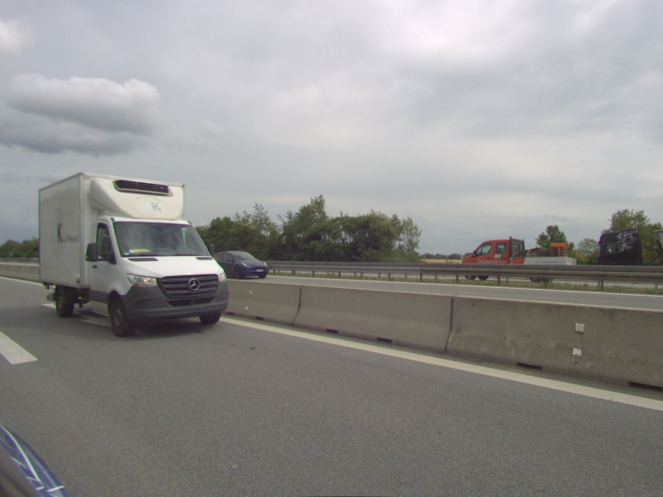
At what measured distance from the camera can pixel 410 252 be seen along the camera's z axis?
67.4 m

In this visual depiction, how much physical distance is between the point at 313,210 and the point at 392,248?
1939 cm

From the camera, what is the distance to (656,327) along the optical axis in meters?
4.31

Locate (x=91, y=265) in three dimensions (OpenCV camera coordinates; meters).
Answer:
(-4.92, 0.34, 8.73)

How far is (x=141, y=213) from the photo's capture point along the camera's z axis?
33.7ft

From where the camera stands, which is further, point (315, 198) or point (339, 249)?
point (315, 198)

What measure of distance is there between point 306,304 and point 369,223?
168ft

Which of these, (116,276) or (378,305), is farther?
(116,276)

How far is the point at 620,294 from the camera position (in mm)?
13609

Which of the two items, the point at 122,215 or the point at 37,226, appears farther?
the point at 37,226

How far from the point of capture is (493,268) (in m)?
18.0

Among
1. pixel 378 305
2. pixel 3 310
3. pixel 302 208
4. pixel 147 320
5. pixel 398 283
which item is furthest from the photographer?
pixel 302 208

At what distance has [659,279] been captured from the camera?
45.1ft

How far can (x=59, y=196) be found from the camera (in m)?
9.78

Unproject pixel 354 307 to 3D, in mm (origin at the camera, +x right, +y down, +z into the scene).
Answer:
(425, 1045, 7464)

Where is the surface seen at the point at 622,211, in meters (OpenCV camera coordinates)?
(43.60, -5.47, 59.91)

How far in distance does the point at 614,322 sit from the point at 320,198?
67964 mm

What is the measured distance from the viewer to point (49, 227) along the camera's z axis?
33.9 feet

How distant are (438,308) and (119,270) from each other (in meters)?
6.30

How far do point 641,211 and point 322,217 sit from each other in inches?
1878

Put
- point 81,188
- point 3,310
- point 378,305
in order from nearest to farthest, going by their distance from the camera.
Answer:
point 378,305, point 81,188, point 3,310

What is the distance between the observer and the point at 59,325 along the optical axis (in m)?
9.02

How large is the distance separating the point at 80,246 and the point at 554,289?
1606cm
